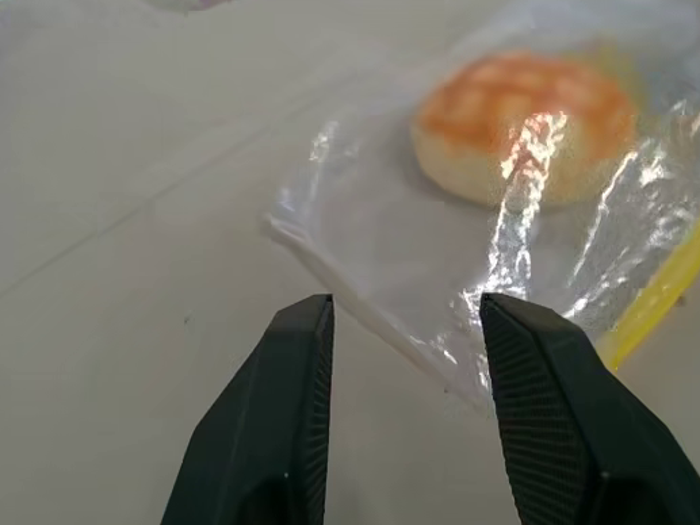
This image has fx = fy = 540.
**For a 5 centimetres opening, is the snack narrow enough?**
no

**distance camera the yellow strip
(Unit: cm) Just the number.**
18.1

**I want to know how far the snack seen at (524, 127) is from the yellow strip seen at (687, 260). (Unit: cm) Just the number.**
7.6

